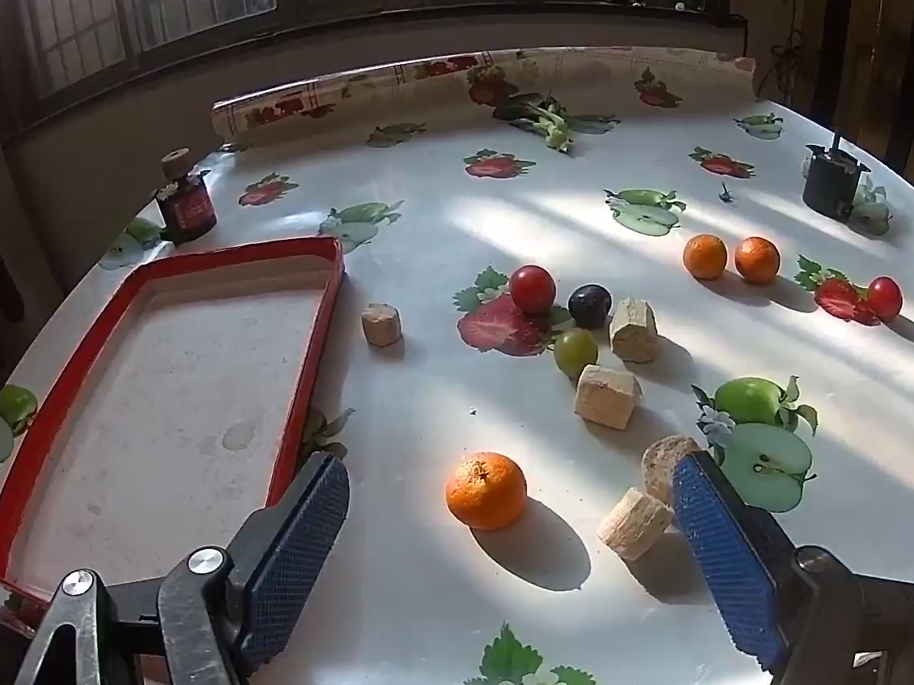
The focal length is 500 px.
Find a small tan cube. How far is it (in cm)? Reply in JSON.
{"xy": [604, 393], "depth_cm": 24.3}
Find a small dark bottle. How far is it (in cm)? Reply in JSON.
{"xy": [185, 200], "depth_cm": 42.0}
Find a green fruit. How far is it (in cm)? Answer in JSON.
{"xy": [576, 346], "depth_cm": 27.4}
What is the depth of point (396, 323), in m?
0.31
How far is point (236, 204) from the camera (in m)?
0.50
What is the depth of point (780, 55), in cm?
127.8
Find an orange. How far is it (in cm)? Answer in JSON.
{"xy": [486, 485], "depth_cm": 20.1}
